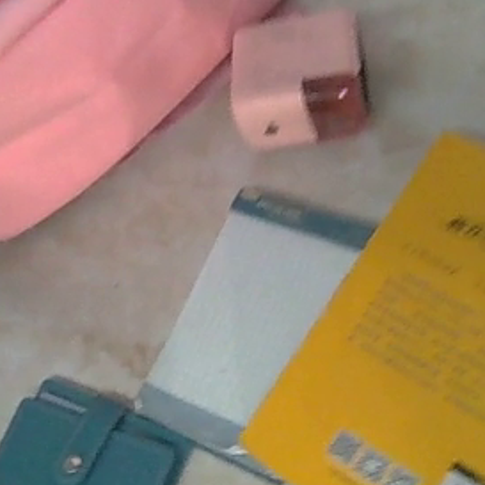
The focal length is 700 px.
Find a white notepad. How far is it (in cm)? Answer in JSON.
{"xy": [256, 325], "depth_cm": 39.0}
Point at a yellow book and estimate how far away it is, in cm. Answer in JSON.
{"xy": [478, 359], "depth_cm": 34.3}
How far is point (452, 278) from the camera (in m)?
0.362
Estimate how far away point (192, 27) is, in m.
0.435
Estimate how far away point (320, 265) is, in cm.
39.5
